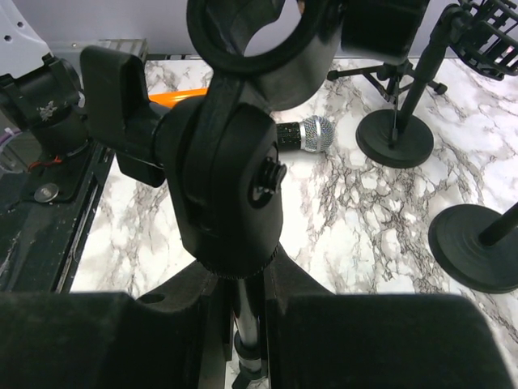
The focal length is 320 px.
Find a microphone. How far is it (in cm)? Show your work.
Location: (312, 135)
Edge pixels: (305, 119), (305, 150)
Apparent span = 150 - 119 = 31 px
Physical span ≈ 4.1 cm
Depth = focal length · physical span / apparent span = 320 · 4.1 / 31 = 42.3 cm
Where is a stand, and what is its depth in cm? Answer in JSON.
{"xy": [473, 239], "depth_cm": 36.0}
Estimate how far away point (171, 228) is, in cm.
39.1
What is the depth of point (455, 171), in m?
0.44
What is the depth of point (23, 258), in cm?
36.9
